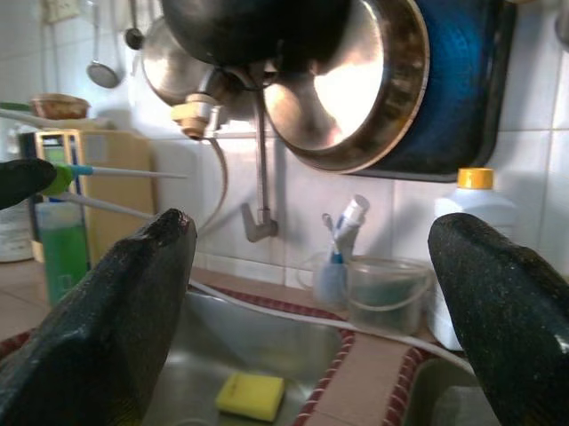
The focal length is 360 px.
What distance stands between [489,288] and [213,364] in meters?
0.655

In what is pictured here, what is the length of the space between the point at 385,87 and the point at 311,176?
211mm

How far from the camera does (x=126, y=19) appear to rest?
2.484 ft

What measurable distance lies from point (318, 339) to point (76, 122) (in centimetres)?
63.4

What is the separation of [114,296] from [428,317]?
495 mm

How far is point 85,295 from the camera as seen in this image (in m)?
0.060

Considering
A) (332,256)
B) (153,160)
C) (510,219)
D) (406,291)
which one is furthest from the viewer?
(153,160)

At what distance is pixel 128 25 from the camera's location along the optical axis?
0.757 m

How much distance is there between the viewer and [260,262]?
2.256 ft

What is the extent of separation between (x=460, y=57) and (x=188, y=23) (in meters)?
0.348

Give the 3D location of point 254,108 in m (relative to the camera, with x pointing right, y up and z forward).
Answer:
(-0.053, 0.168, 0.608)

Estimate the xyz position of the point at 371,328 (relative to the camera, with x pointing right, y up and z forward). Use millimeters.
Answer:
(114, -163, 476)

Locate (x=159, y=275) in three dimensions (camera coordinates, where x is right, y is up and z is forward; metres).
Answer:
(-0.026, -0.014, 0.073)

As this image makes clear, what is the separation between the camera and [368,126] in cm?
46.5

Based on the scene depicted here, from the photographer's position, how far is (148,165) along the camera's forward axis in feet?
2.470

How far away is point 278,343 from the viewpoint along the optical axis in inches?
22.78

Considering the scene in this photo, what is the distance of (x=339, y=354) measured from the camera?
44.6 cm

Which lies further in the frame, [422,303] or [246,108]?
[246,108]

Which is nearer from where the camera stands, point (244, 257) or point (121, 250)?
point (121, 250)

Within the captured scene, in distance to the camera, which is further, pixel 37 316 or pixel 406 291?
pixel 37 316

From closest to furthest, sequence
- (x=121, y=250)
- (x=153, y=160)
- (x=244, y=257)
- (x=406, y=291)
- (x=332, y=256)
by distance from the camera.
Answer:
(x=121, y=250) < (x=406, y=291) < (x=332, y=256) < (x=244, y=257) < (x=153, y=160)

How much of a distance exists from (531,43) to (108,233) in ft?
2.362

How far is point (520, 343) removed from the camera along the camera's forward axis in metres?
0.063
